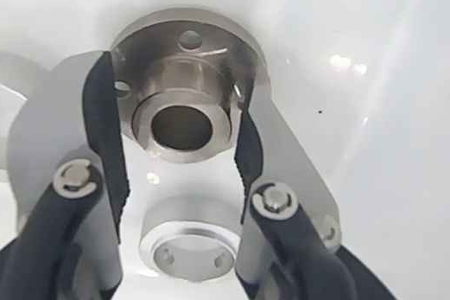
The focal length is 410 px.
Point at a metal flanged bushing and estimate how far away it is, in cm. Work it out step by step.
Position in the image: (186, 69)
Edge pixels: (181, 9), (201, 160)
Apparent size = sqrt((201 - 181)**2 + (160 - 9)**2) = 152 px
Actual size ~ 4.9 cm
Distance = focal length * actual size / apparent size = 410 * 4.9 / 152 = 13.2 cm
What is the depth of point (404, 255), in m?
0.19
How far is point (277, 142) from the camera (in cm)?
10.6
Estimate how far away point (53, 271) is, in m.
0.07
